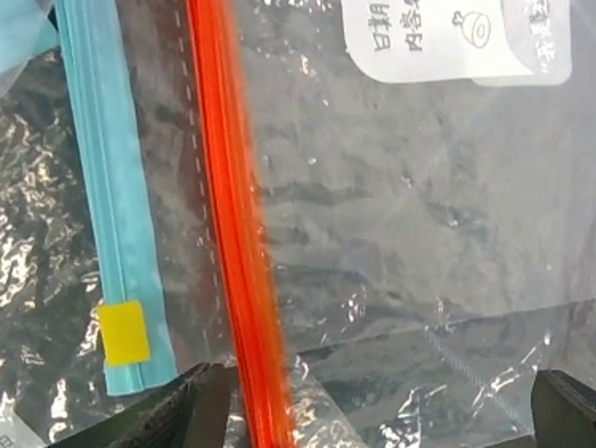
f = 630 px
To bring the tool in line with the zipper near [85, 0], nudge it left.
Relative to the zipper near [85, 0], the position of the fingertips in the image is lower.
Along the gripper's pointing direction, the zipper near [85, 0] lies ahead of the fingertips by 58 mm.
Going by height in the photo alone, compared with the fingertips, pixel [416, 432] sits lower.
